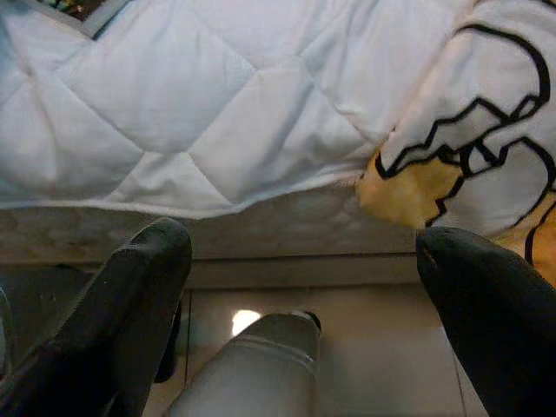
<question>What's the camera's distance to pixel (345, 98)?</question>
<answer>Approximately 27.8 cm</answer>
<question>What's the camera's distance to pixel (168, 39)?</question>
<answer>Approximately 27.8 cm</answer>
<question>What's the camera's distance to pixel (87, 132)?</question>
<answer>Approximately 28.8 cm</answer>
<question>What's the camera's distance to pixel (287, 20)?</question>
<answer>Approximately 27.6 cm</answer>
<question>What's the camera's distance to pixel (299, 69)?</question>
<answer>Approximately 27.4 cm</answer>
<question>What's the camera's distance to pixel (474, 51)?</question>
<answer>Approximately 25.4 cm</answer>
